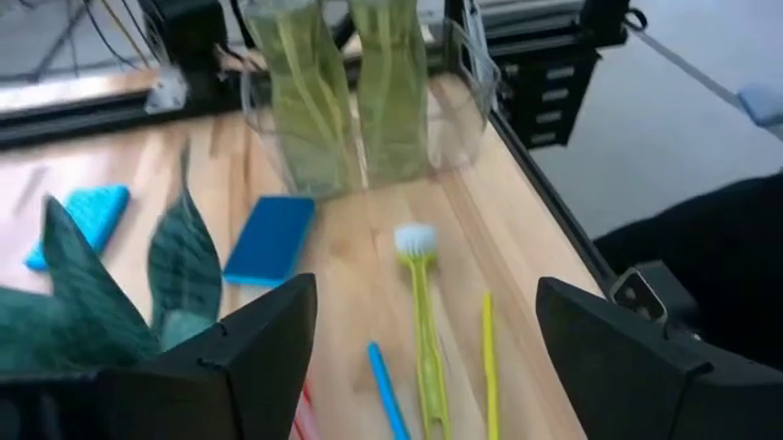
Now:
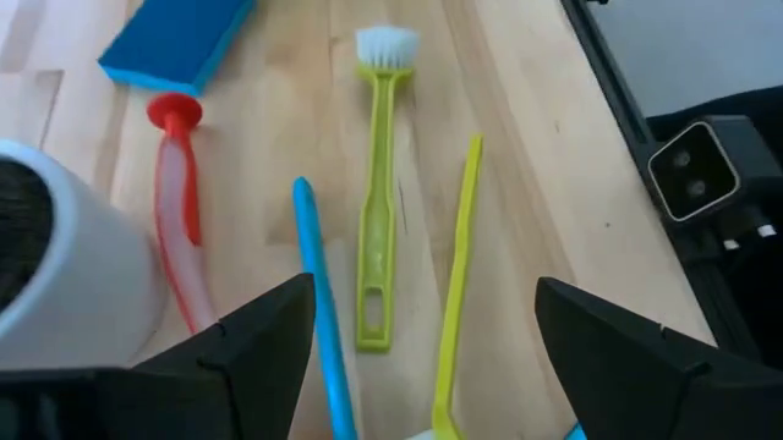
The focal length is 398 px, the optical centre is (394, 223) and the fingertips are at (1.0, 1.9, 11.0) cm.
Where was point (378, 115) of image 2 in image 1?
[418, 287]
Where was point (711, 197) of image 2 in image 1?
[653, 318]
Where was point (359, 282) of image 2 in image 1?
[424, 414]
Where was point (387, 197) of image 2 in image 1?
[433, 346]
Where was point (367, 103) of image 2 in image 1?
[408, 279]
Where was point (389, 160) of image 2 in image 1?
[430, 318]
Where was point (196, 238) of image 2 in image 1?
[307, 395]
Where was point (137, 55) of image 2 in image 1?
[246, 265]
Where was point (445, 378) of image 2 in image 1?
out of view
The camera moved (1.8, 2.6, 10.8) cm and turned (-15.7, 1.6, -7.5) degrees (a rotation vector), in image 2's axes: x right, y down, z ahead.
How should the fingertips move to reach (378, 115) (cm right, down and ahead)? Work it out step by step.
Match in image 1: (418, 287)
Lens distortion: small
With the camera's turn undone = (418, 287) rotated by (15.7, -1.6, 7.5) degrees = (405, 179)
Disparity in y = 179 - 115 = 64 px
Pixels from centre = 179 - 223 = -44 px
Depth = (focal length * move down - pixels from centre * move ahead) / disparity = (398 * 2.6 - (-44) * 10.8) / 64 = (1034.8 - (-475.2)) / 64 = 1510 / 64 = 23.6 cm
Right of the camera = (x - centre x) * depth / focal length = (378 - 394) * 23.6 / 398 = -0.9 cm
Down from the camera = (y - centre y) * depth / focal length = (115 - 223) * 23.6 / 398 = -6.4 cm
Offset = (right, down, depth) - fingertips = (-0.9, -6.4, 23.6) - (1.0, 1.9, 11.0) = (-1.9, -8.3, 12.6) cm
Is that point where the fingertips would close? no
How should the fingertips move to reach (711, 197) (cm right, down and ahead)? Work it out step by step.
Match in image 1: (653, 318)
Lens distortion: small
With the camera's turn undone = (653, 318) rotated by (15.7, -1.6, 7.5) degrees = (622, 237)
Disparity in x = 622 - 711 = -89 px
Pixels from centre = 622 - 394 = 228 px
Depth = (focal length * move right - pixels from centre * move ahead) / disparity = (398 * 1.8 - 228 * 10.8) / (-89) = (716.4 - 2462.4) / (-89) = -1746 / (-89) = 19.6 cm
Right of the camera ~ 15.8 cm
Down from the camera ~ -1.3 cm
Offset = (right, down, depth) - fingertips = (15.8, -1.3, 19.6) - (1.0, 1.9, 11.0) = (14.8, -3.2, 8.6) cm
Is that point where the fingertips would close? no
